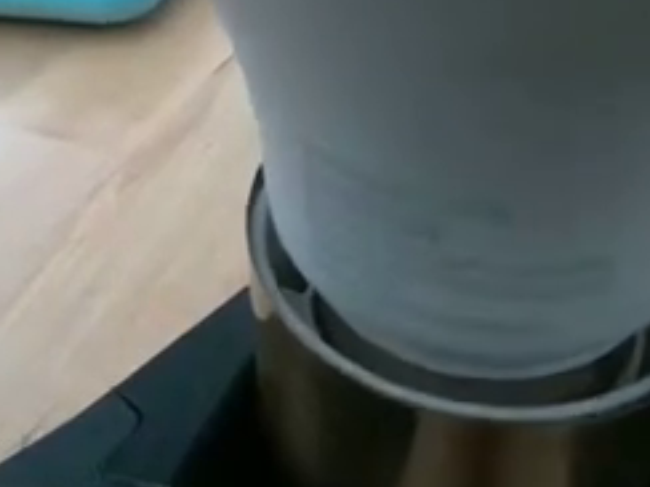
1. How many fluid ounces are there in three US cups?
There are 24 US fluid ounces in three US cups.
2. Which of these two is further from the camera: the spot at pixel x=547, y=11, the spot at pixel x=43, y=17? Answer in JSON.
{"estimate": "spot at pixel x=43, y=17"}
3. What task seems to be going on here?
fitting a white object into a metal holder
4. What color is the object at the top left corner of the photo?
The object at the top left corner is teal blue.
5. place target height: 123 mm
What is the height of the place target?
123 mm
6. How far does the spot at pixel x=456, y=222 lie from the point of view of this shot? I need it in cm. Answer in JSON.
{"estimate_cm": 6.1}
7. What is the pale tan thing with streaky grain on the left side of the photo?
a wooden surface
